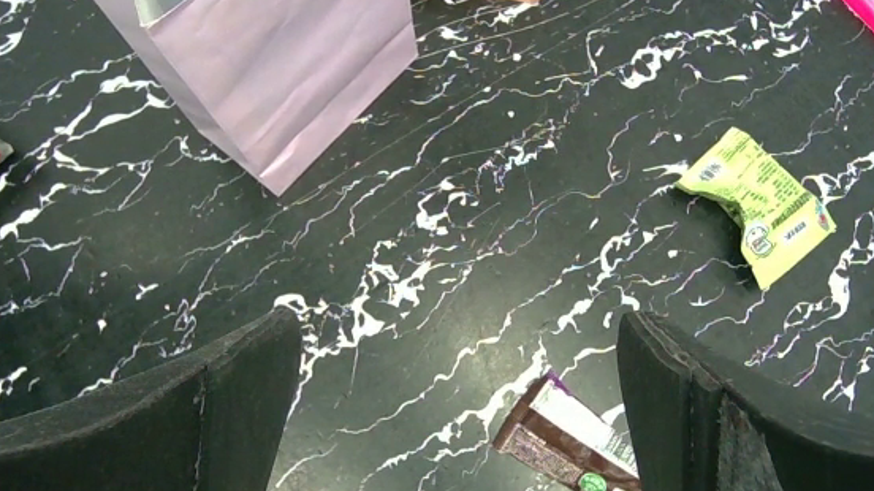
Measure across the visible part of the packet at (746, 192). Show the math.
Actual size ≈ 10.0 cm
Edges: (711, 149), (802, 259)
Size in pixels = √((802 - 711)² + (259 - 149)²) = 143 px
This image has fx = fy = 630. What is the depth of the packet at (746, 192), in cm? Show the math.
Distance = focal length · actual size / size in pixels = 630 · 10.0 / 143 = 44.1 cm
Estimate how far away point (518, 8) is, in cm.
48.8
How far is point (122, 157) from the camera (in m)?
0.441
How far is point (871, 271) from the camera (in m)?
0.445
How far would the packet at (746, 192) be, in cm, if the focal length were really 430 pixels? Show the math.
Distance = focal length · actual size / size in pixels = 430 · 10.0 / 143 = 30.1 cm
